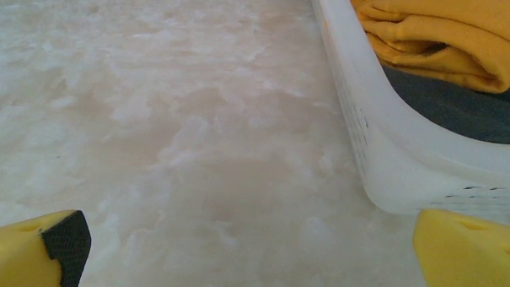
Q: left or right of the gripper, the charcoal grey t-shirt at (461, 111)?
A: In this image, the charcoal grey t-shirt at (461, 111) sits on the gripper's right.
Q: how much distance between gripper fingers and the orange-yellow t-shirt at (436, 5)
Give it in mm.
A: Distance from the claw tips to the orange-yellow t-shirt at (436, 5) is estimated at 128mm.
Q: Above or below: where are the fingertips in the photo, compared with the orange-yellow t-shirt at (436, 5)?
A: The fingertips appear below the orange-yellow t-shirt at (436, 5) in the photo.
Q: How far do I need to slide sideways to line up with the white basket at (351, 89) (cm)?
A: The arm's lateral step to align the jaws with the white basket at (351, 89) is 3.5cm right.
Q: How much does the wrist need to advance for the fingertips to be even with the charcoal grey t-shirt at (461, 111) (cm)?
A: Along the gripper's pointing direction, the charcoal grey t-shirt at (461, 111) lies ahead of the fingertips by 5.7cm.
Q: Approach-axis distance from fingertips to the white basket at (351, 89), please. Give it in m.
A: The approach-axis offset between the TCP and the white basket at (351, 89) is 0.037m.
